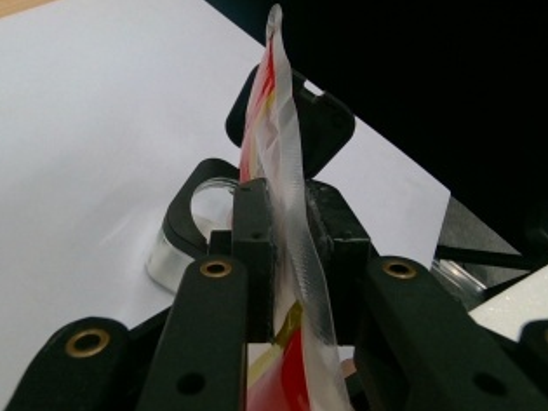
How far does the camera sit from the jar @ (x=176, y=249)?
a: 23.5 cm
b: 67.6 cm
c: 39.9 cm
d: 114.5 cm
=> a
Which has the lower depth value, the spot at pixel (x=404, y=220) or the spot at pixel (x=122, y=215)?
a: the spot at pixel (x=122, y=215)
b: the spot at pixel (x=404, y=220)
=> a
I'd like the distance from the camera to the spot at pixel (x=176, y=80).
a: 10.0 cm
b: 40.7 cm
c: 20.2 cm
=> b
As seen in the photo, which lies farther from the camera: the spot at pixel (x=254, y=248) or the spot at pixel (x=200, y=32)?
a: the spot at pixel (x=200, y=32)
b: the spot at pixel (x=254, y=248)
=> a
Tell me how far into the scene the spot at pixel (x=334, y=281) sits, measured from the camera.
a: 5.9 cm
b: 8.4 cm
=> b
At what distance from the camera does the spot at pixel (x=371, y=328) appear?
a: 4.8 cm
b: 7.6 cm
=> b
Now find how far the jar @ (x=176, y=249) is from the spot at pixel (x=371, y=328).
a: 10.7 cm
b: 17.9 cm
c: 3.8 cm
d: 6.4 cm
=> b
